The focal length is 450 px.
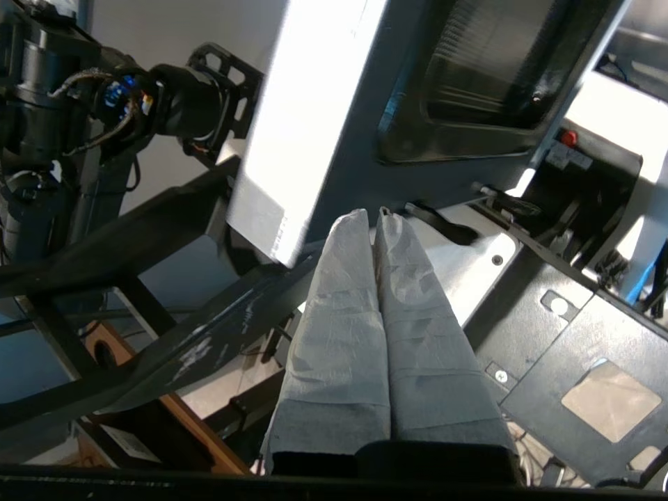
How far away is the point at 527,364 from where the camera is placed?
1.355 feet

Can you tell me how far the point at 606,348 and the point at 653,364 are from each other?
0.108 ft

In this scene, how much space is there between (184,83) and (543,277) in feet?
1.31

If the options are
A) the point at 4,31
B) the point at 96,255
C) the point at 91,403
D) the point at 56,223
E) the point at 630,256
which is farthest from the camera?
the point at 630,256

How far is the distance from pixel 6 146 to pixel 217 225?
24.3cm

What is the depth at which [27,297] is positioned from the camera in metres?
0.20

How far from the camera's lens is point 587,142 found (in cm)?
79.1

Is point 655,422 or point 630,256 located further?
point 630,256

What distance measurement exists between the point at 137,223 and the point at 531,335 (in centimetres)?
34.3

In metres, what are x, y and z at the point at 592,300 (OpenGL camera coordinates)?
(0.215, -0.042, -0.376)

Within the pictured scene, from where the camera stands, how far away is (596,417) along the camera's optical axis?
0.38m

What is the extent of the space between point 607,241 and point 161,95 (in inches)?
30.20

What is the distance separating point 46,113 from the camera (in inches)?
14.60

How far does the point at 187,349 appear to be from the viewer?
194 millimetres

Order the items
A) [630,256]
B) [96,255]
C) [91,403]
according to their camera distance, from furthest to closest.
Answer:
1. [630,256]
2. [96,255]
3. [91,403]

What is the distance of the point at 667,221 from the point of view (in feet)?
2.45

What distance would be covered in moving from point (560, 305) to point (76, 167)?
18.03 inches

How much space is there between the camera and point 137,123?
42.8 cm

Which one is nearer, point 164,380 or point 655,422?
point 164,380

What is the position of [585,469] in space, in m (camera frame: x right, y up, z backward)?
(0.218, -0.190, -0.391)

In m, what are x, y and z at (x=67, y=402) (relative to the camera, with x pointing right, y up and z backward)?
(-0.102, -0.058, -0.168)

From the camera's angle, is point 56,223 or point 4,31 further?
point 56,223

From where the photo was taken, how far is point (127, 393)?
18.0cm
